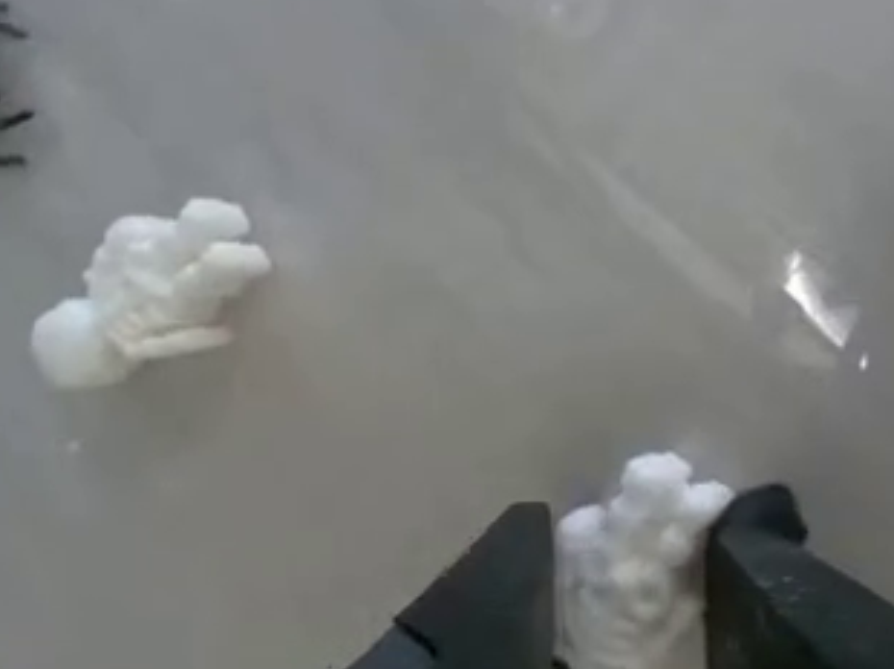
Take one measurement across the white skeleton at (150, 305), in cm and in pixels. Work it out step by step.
True size ≈ 1.7 cm
Edge pixels: (121, 221), (169, 357)
Size in the image = √((169 − 121)² + (357 − 221)²) = 144 px
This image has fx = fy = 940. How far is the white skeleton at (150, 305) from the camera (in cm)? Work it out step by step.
Depth = focal length × true size / size in the image = 940 × 1.7 / 144 = 11.1 cm
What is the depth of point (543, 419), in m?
0.102
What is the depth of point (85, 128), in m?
0.120
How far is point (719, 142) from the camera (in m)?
0.090
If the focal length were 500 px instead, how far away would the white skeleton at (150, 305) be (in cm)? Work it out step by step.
Depth = focal length × true size / size in the image = 500 × 1.7 / 144 = 5.9 cm
